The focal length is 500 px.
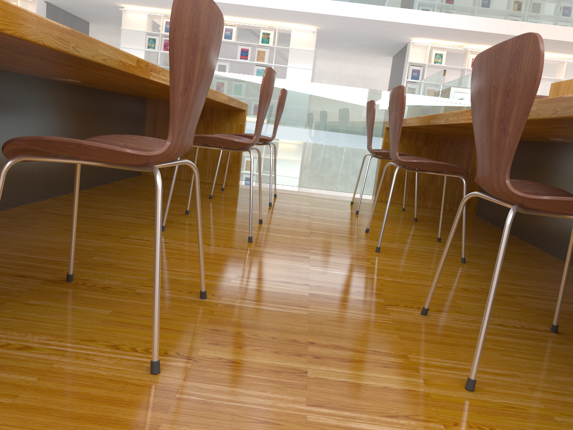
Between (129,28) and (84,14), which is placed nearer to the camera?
(129,28)

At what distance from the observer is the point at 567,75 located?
36.0 feet

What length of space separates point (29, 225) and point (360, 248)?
4.27 ft

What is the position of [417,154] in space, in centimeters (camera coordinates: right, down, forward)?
(98, -46, 372)

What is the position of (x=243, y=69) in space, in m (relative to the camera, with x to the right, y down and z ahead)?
(-0.99, -3.38, 11.50)

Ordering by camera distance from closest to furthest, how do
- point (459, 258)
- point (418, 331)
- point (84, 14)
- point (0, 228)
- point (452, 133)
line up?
point (418, 331) < point (0, 228) < point (459, 258) < point (452, 133) < point (84, 14)

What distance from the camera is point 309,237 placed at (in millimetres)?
2214

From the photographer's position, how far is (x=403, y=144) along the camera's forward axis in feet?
12.2

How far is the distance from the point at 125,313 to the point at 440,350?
74 centimetres

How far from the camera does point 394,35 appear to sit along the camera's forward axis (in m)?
8.98

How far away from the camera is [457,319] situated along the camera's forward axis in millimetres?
1377

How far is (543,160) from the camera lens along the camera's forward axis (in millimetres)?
2694

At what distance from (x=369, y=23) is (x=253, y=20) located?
87.8 inches

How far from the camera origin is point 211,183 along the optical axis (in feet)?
12.1

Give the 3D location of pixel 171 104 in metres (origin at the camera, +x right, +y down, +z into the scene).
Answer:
(-0.21, -0.20, 0.91)

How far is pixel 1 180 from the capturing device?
911mm

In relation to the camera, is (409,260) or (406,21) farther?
(406,21)

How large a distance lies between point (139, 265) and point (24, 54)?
2.22ft

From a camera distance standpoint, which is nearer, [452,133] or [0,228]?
[0,228]

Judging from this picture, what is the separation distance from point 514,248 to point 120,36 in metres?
12.9

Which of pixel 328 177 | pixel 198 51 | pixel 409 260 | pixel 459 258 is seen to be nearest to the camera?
pixel 198 51

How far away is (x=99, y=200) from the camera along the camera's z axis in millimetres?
2503

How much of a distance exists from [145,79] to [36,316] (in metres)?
0.73
